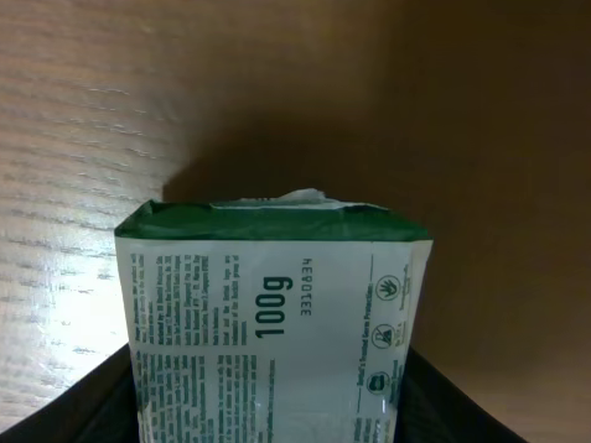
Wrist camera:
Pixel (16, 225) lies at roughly 3.5 inches from the camera.
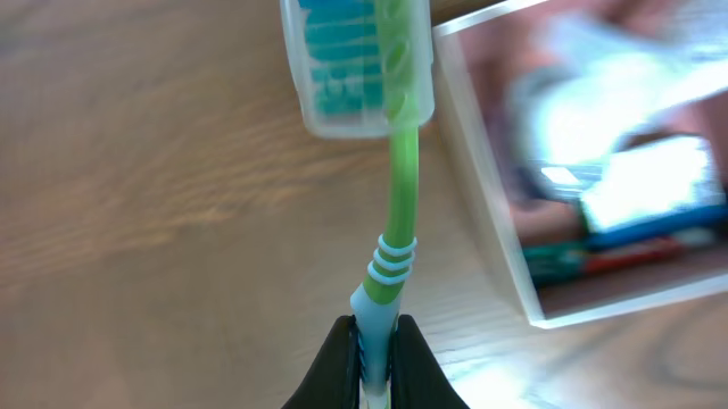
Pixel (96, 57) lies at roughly 14.3 inches from the camera.
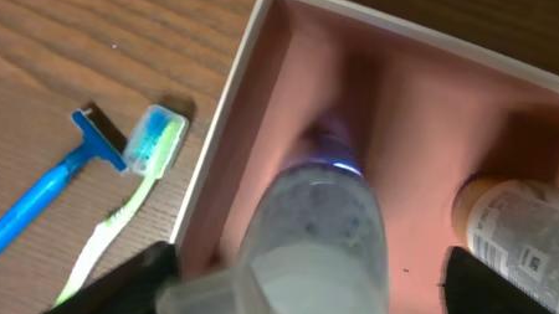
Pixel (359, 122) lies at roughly 8.4 inches from the camera.
